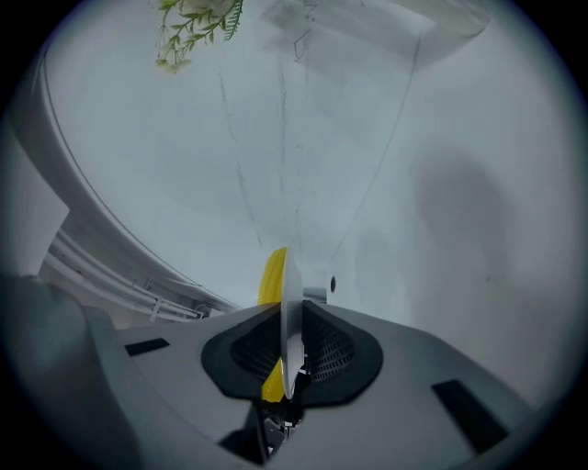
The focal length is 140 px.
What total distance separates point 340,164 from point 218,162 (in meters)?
0.277

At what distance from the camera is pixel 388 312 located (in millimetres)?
174

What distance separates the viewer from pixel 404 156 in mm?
172

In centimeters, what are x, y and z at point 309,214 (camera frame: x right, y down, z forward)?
(3.3, -5.9, 38.9)

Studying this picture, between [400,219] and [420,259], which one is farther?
[400,219]

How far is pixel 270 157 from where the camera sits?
0.267 m

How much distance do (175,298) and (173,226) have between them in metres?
2.785

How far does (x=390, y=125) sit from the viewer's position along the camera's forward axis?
18.2 cm

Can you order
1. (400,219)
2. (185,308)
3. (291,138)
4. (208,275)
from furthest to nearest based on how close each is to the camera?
1. (185,308)
2. (208,275)
3. (291,138)
4. (400,219)

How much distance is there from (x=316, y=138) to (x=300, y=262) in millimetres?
496

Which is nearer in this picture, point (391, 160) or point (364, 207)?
point (391, 160)

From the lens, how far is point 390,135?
19.7 cm

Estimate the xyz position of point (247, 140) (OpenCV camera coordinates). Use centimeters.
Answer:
(-10.0, -19.1, 24.0)

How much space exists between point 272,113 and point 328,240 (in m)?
0.391

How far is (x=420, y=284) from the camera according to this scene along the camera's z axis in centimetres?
12.7

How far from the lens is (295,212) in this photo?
0.388 meters

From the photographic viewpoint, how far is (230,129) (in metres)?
0.220
